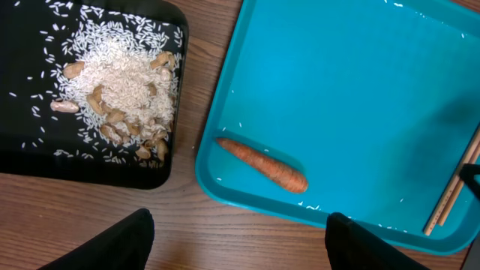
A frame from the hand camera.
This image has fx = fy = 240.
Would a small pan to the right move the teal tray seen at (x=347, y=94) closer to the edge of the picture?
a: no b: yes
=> a
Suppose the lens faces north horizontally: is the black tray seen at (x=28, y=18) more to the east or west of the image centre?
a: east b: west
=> b
